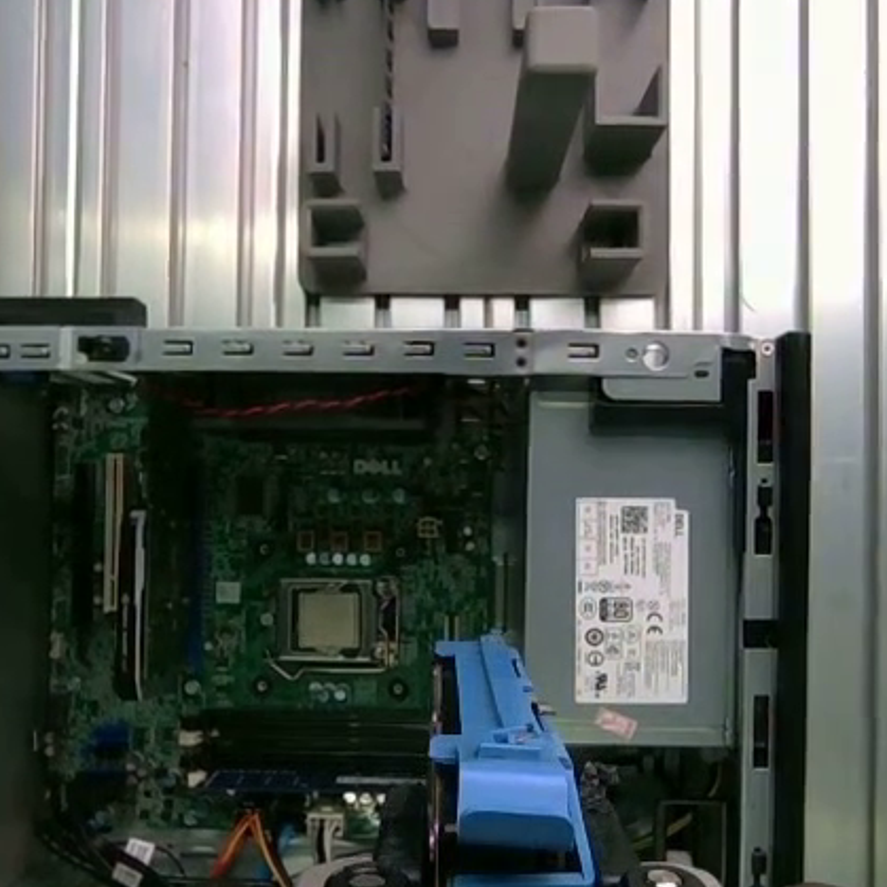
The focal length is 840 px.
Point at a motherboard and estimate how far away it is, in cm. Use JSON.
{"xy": [265, 559], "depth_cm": 45.8}
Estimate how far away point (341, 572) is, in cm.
45.6
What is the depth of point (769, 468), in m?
0.305
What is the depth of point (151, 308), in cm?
47.6
